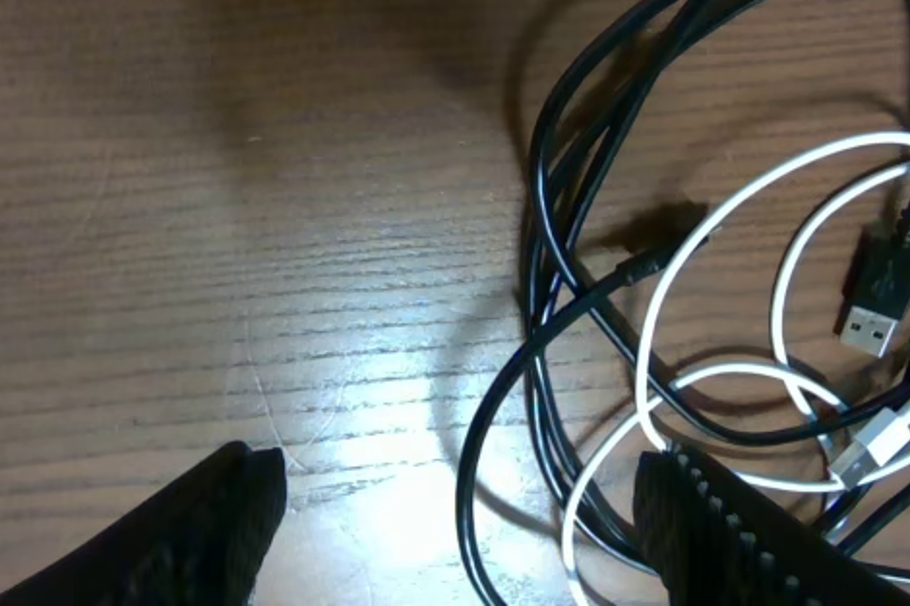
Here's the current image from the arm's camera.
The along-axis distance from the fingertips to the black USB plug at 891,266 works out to 0.093 m.
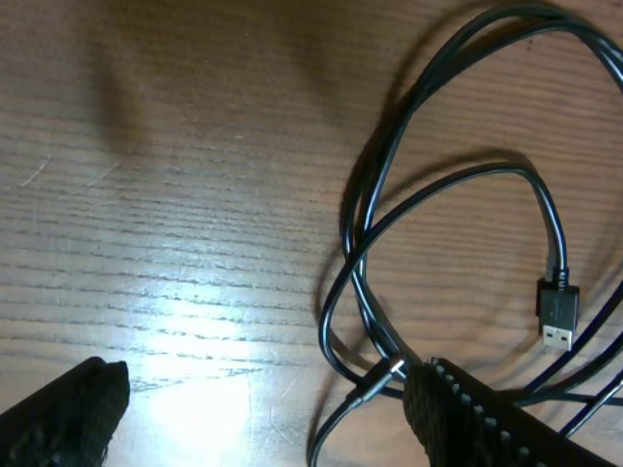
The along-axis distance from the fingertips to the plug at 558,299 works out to 0.093 m.
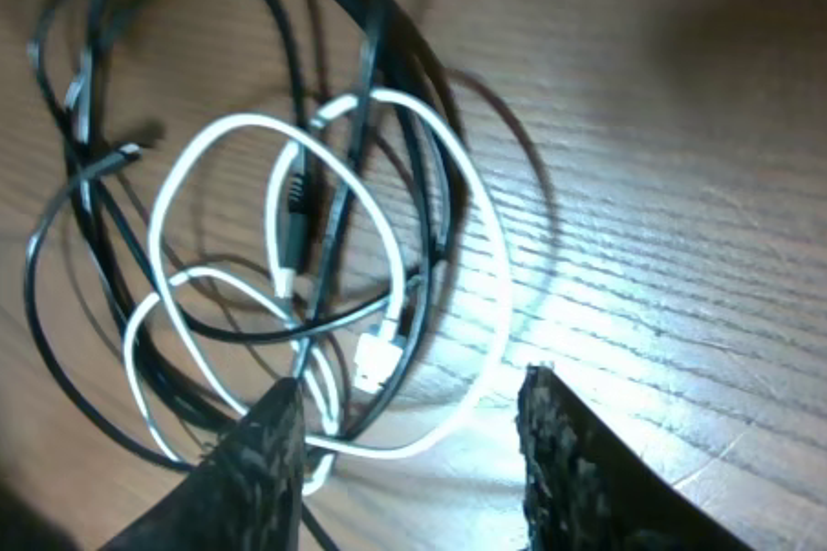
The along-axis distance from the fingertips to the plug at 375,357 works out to 0.088 m.
